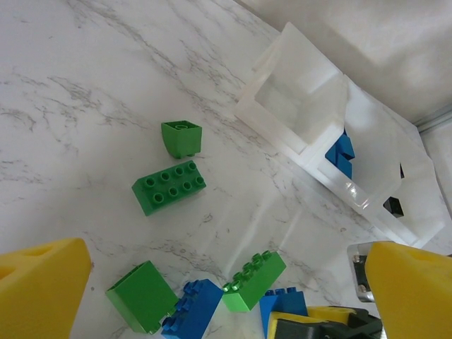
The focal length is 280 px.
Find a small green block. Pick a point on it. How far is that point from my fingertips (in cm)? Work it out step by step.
Where the fingertips would meet: pixel (227, 254), depth ≈ 9.5 cm
Small green block: pixel (181, 136), depth ≈ 27.9 cm
Forward = object depth - fingertip depth = 27.9 - 9.5 = 18.4 cm
Right of the fingertips ≈ -4.5 cm
Down from the fingertips ≈ -6.2 cm
Total distance = sqrt(forward^2 + right^2 + down^2) = sqrt(18.4^2 + (-4.5)^2 + (-6.2)^2) = 19.9 cm
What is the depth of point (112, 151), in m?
0.262
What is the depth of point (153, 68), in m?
0.334
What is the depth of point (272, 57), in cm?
34.0
